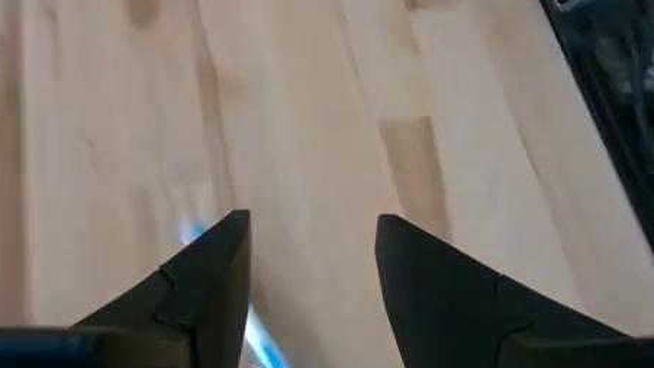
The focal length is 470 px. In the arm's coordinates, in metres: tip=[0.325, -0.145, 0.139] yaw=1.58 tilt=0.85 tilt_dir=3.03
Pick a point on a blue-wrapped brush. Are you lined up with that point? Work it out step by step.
Blue-wrapped brush: pixel (264, 360)
Spot straight below the gripper: (262, 325)
Gap right in the picture ≈ 0.002 m
Gap up in the picture ≈ -0.015 m
Picture right, in the arm's axes = (cos(yaw), sin(yaw)) = (cos(1.58), sin(1.58)) = (-0.009, 1.000)
Picture up, in the arm's axes = (-sin(yaw), cos(yaw)) = (-1.000, -0.009)
Move = gap right × picture right + gap up × picture up = 0.002 × (-0.009, 1.000) + (-0.015) × (-1.000, -0.009) = (0.015, 0.002) m
New position = tip + move = (0.325, -0.145) + (0.015, 0.002) = (0.340, -0.143) m
Distance to move = √(0.015² + 0.002²) = 0.015 m
Lined up (within 0.02 m)? 0.015 < 0.02, so yes
